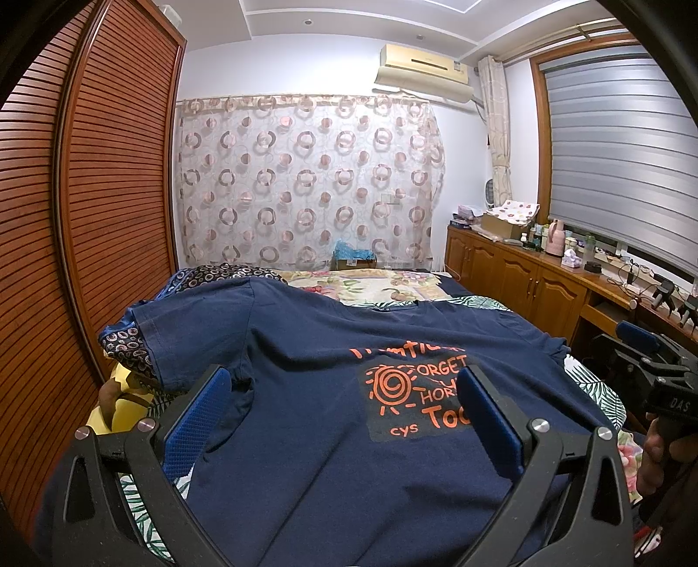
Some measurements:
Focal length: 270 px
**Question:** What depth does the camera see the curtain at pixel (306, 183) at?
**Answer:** 1998mm

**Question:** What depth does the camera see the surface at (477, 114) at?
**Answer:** 1878mm

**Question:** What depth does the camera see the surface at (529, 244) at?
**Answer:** 1565mm

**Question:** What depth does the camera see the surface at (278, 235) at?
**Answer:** 2123mm

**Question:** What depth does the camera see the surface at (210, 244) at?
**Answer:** 2059mm

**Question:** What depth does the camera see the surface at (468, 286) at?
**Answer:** 2017mm

